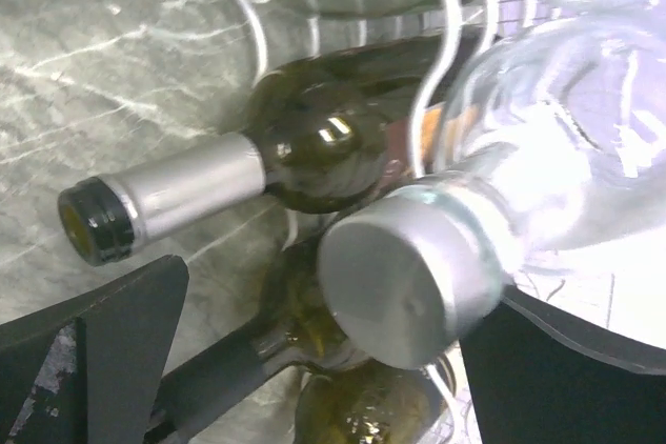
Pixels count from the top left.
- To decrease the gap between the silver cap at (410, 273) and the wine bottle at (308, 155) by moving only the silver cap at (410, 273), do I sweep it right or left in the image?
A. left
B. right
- A.
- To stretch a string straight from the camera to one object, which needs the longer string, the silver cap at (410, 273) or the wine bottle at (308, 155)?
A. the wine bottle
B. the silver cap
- A.
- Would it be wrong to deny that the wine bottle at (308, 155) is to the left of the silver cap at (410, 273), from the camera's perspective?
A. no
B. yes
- B.
